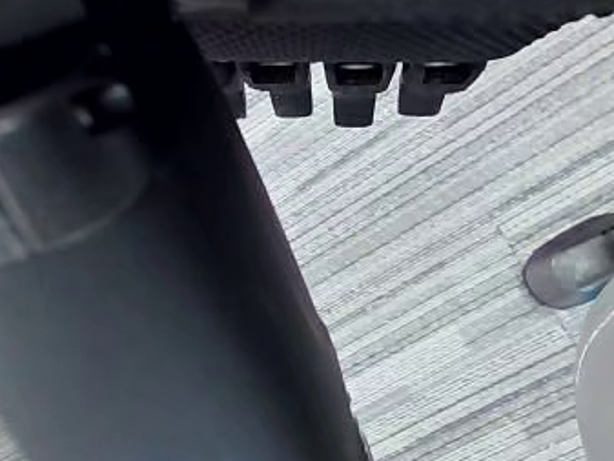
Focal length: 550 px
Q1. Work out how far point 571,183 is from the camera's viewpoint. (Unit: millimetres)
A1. 538

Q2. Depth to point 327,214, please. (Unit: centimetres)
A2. 62.5

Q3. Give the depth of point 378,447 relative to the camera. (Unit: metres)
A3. 0.626

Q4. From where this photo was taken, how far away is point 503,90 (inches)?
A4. 21.7

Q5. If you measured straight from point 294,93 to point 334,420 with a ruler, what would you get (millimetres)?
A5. 79

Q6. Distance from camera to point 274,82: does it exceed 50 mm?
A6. Yes.

